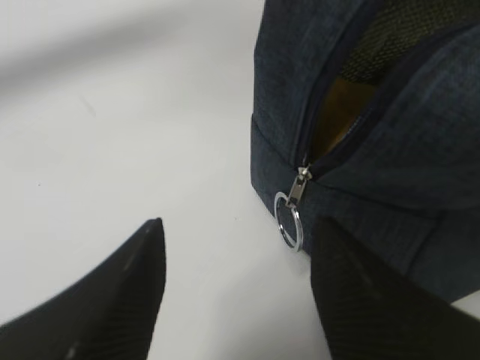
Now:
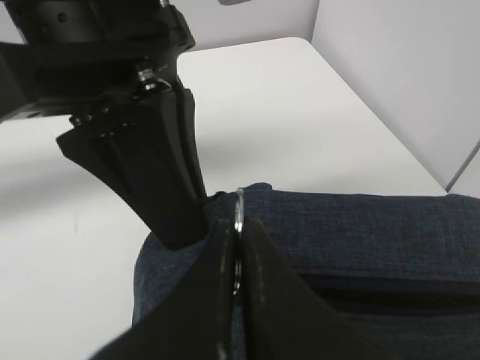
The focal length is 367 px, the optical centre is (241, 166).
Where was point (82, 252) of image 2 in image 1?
[125, 140]
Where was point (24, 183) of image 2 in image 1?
[5, 102]
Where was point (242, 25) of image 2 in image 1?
out of view
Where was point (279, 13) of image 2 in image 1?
out of view
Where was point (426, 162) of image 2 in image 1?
out of view
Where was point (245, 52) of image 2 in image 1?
out of view
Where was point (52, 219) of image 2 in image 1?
[66, 122]
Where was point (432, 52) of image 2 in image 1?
out of view
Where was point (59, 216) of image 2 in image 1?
[73, 118]
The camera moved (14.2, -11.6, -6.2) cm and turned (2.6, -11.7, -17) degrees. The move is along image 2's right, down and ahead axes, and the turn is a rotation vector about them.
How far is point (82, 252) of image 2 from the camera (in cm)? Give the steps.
In image 1: (125, 140)
Lens distortion: small
Without the rotation = (125, 140) rotated by (-2.6, 11.7, 17) degrees = (212, 137)
Parallax in x = 212 - 82 = 130 px
Pixels from centre = 212 - 241 = -29 px
Depth = (focal length × move right - pixels from centre × move ahead) / parallax = (367 × 14.2 - (-29) × (-6.2)) / 130 = (5211.4 - 179.8) / 130 = 5031.6 / 130 = 38.7 cm
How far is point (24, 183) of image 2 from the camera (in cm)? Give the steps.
In image 1: (5, 102)
Lens distortion: small
Without the rotation = (5, 102) rotated by (-2.6, 11.7, 17) degrees = (123, 75)
Parallax in y = 75 - 183 = -108 px
Pixels from centre = 75 - 166 = -91 px
Depth = (focal length × move down - pixels from centre × move ahead) / parallax = (367 × (-11.6) - (-91) × (-6.2)) / (-108) = (-4257.2 - 564.2) / (-108) = -4821.4 / (-108) = 44.6 cm
